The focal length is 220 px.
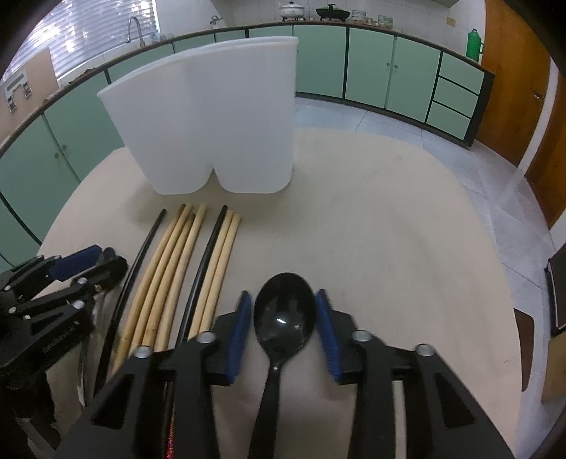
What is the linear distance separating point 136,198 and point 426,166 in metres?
0.32

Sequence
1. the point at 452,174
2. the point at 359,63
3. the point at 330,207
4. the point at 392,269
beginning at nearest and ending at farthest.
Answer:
1. the point at 392,269
2. the point at 330,207
3. the point at 452,174
4. the point at 359,63

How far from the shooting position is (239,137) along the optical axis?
0.13 metres

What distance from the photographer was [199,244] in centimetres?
15.0

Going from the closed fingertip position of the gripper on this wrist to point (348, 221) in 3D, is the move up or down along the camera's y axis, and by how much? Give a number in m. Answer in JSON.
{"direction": "up", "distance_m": 0.050}

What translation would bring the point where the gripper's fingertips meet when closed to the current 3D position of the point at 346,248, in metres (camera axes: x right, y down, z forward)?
(0.042, -0.031, 0.012)

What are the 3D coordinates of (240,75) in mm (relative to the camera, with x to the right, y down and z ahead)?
(-22, -85, 87)

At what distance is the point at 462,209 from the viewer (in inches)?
6.22

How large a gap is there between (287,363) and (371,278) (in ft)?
0.24

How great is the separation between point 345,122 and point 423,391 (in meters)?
1.61

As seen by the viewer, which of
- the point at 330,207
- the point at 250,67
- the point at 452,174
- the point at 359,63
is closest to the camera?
the point at 250,67

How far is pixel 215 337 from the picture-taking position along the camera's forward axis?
0.08 m

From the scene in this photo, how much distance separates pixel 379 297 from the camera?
0.12 meters

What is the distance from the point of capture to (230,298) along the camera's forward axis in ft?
0.41

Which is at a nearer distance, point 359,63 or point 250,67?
point 250,67

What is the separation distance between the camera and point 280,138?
0.13 meters

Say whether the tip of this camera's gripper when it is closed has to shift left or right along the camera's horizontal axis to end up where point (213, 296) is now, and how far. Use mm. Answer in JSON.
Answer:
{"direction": "left", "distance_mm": 44}

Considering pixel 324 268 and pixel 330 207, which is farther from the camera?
pixel 330 207

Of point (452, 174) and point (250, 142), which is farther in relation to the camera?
point (452, 174)

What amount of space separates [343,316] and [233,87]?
13.1 centimetres

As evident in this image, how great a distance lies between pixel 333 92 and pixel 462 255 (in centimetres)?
193.0

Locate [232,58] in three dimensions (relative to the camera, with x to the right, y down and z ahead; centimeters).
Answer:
(-2.5, -9.0, 7.8)

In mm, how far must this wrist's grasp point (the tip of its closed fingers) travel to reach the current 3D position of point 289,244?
37

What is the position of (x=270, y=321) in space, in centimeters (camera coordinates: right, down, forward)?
(-0.6, 4.2, 10.6)

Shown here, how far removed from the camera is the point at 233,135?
12.5 cm

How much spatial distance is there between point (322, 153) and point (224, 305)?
0.568ft

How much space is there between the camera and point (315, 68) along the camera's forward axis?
1407mm
